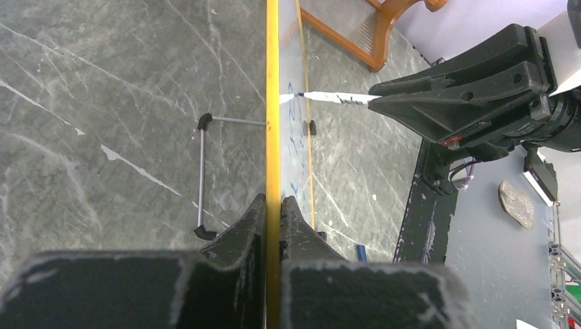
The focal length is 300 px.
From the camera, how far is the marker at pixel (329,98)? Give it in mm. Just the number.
285
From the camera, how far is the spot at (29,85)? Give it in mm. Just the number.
296
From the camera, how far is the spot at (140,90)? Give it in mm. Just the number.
349
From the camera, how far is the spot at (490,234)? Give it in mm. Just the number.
641
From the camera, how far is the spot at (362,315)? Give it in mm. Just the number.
30
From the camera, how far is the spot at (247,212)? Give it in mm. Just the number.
116
